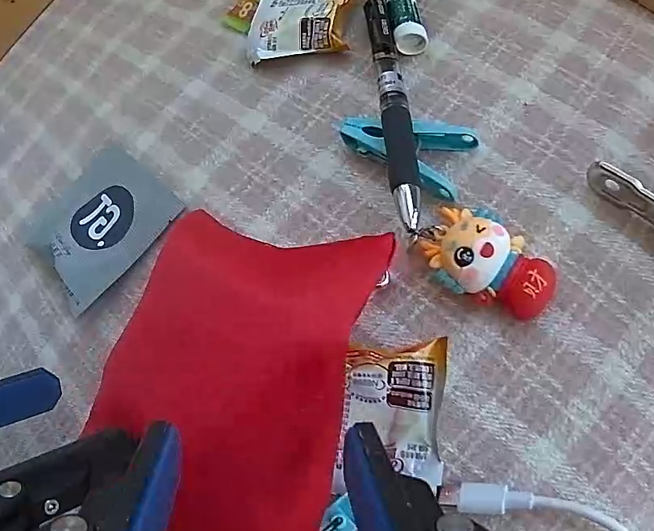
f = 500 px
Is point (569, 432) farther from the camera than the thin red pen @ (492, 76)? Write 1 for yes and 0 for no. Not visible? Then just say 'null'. null
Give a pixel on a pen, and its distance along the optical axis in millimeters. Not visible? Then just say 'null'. (393, 123), 181 millimetres
